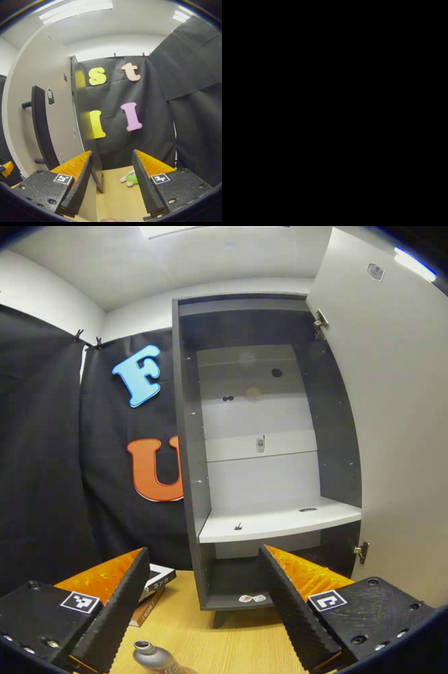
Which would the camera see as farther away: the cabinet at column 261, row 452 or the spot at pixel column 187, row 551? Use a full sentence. Of the cabinet at column 261, row 452 and the spot at pixel column 187, row 551, the more distant from the viewpoint is the spot at pixel column 187, row 551.
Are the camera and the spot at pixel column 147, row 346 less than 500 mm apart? no
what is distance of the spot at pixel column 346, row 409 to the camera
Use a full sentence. The spot at pixel column 346, row 409 has a depth from the camera of 434 mm.
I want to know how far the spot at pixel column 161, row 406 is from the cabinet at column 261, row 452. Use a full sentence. The spot at pixel column 161, row 406 and the cabinet at column 261, row 452 are 509 mm apart.
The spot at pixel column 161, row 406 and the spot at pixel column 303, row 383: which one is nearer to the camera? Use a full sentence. Of the two, the spot at pixel column 161, row 406 and the spot at pixel column 303, row 383, the one nearest the camera is the spot at pixel column 303, row 383.
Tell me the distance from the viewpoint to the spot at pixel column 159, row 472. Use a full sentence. Measured from the camera, the spot at pixel column 159, row 472 is 809 mm away.
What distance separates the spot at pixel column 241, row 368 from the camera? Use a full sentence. The distance between the camera and the spot at pixel column 241, row 368 comes out to 666 mm.
